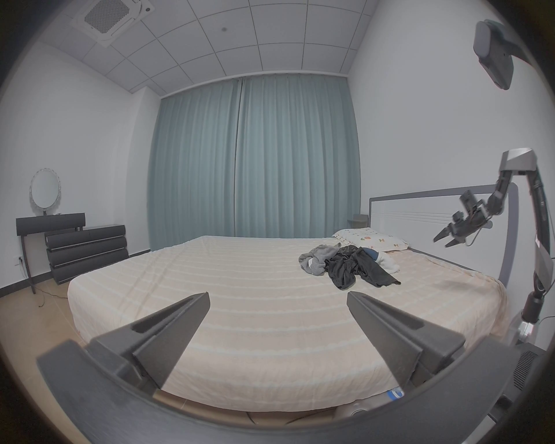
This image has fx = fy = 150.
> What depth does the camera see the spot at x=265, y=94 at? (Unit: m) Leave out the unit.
1.8
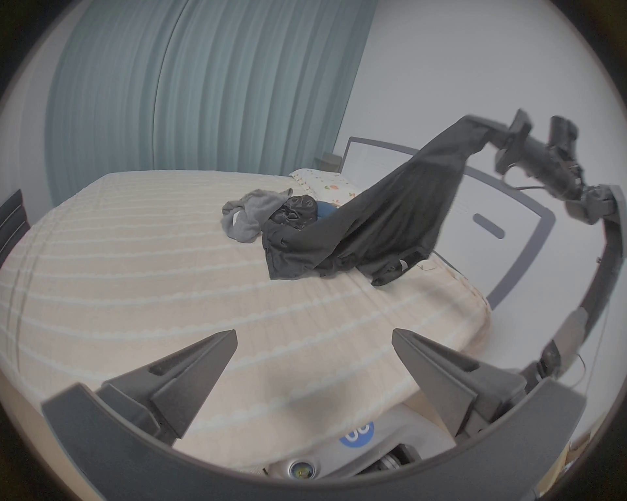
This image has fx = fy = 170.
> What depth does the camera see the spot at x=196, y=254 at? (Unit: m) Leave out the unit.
0.4
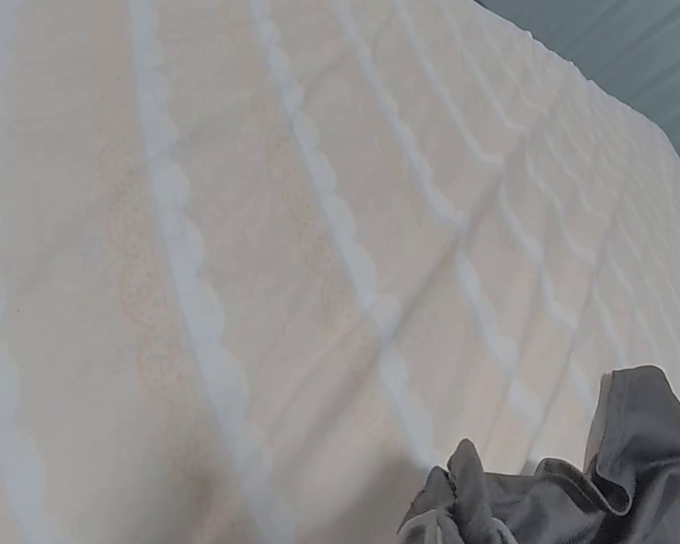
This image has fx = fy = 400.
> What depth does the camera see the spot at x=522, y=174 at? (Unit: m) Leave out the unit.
0.3
